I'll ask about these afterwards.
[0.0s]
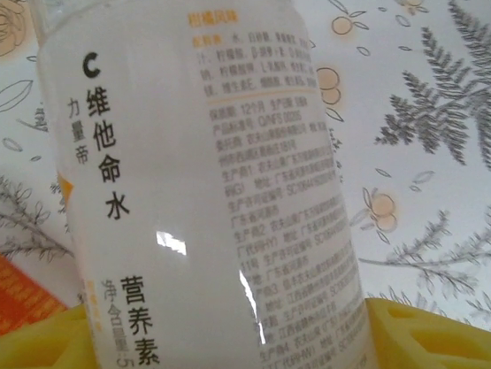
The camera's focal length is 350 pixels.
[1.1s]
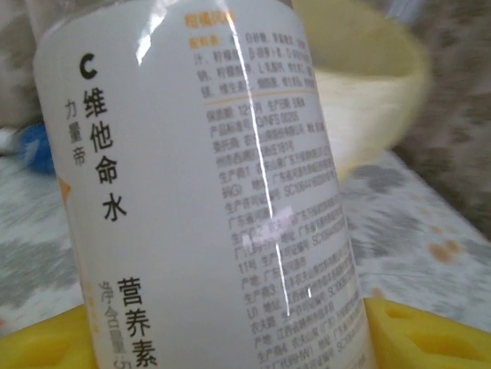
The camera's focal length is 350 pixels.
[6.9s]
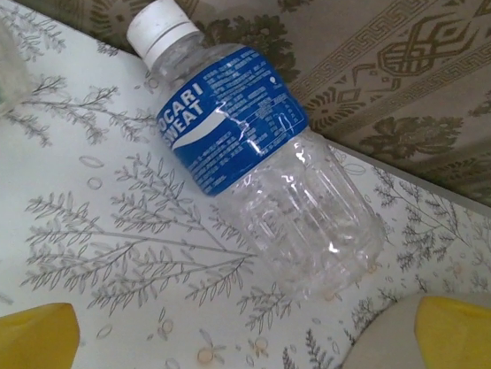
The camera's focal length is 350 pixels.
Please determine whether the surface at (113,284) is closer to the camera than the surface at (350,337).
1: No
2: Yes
2: Yes
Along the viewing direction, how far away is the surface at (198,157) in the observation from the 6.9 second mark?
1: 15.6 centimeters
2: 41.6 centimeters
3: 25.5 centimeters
1: 15.6 centimeters
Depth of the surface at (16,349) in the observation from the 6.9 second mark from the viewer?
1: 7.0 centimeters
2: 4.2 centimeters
1: 7.0 centimeters
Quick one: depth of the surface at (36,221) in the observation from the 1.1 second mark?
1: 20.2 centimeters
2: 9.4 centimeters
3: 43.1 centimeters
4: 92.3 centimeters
3: 43.1 centimeters
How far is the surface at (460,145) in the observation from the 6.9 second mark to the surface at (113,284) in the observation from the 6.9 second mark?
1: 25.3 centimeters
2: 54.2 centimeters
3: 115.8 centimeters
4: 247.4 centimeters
1: 25.3 centimeters
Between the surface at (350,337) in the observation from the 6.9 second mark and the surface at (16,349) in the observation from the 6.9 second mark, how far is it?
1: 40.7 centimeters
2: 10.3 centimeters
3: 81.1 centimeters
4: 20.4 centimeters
4: 20.4 centimeters
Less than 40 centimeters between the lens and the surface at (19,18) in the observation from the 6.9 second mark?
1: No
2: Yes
2: Yes
